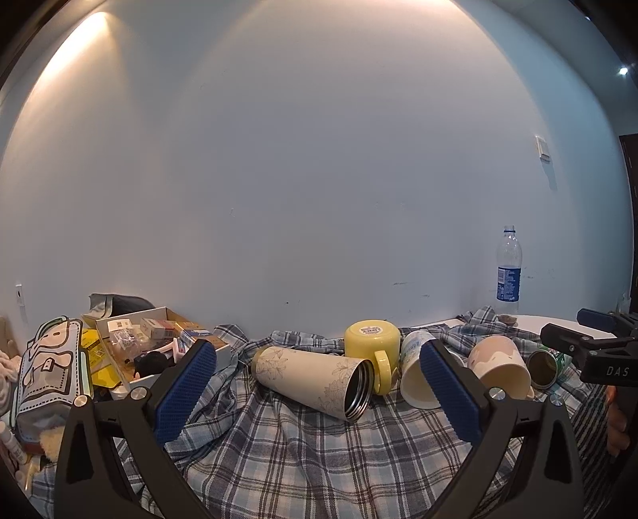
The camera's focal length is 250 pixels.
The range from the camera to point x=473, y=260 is 22 inches.
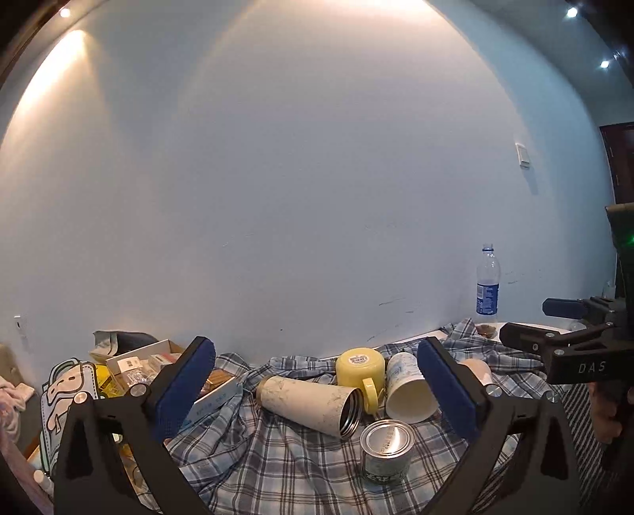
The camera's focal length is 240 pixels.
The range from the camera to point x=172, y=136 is 18 inches.
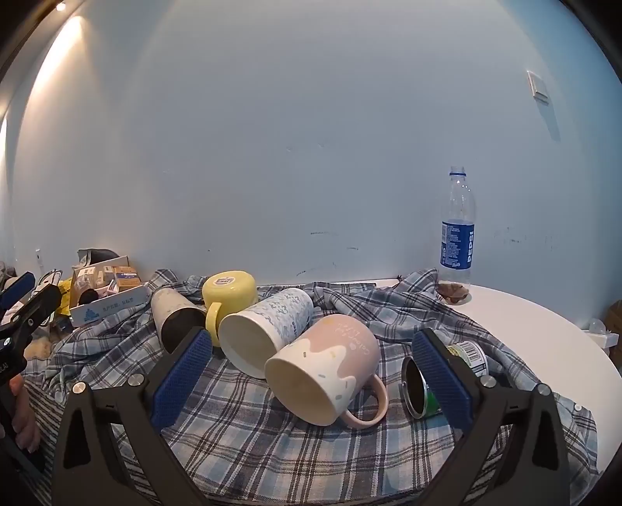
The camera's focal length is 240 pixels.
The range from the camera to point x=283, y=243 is 20 inches.
